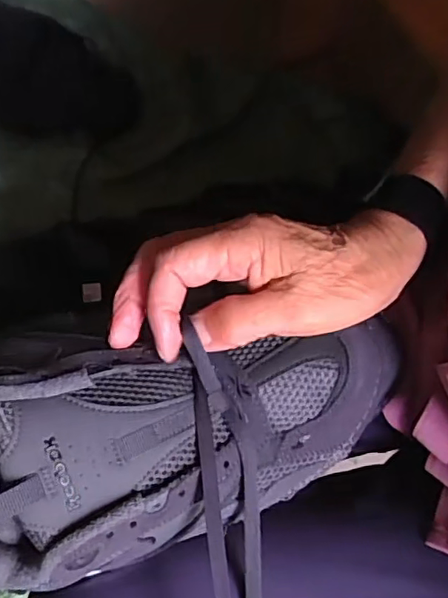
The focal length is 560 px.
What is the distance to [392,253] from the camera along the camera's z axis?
11.41 inches

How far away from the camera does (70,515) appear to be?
243 mm

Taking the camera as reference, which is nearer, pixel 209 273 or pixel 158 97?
pixel 209 273

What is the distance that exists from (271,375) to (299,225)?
75 millimetres

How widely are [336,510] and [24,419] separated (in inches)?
7.50

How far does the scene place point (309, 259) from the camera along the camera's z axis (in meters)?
0.268

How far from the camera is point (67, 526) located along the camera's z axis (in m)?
0.242

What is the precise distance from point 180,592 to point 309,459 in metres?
0.098

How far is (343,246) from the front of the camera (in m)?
0.279

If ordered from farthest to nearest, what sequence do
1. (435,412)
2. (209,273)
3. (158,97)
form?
(158,97) > (435,412) > (209,273)

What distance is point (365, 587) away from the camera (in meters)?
0.300

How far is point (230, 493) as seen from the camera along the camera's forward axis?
276mm

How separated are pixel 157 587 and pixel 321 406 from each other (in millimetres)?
128

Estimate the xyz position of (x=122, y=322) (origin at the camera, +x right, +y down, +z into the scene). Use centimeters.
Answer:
(-5.1, 1.4, 27.9)

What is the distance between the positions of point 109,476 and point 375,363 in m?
0.154

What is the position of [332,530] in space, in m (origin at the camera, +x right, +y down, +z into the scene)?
(0.062, 0.133, 0.315)

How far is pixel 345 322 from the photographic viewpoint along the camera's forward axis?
0.279 meters

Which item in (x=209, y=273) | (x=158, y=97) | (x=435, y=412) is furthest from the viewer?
(x=158, y=97)

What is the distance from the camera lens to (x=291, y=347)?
11.48 inches

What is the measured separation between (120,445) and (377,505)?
0.569ft

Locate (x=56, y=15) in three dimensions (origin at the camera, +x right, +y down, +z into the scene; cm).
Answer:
(-30.6, -50.7, 105.6)

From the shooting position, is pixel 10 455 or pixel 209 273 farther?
pixel 209 273
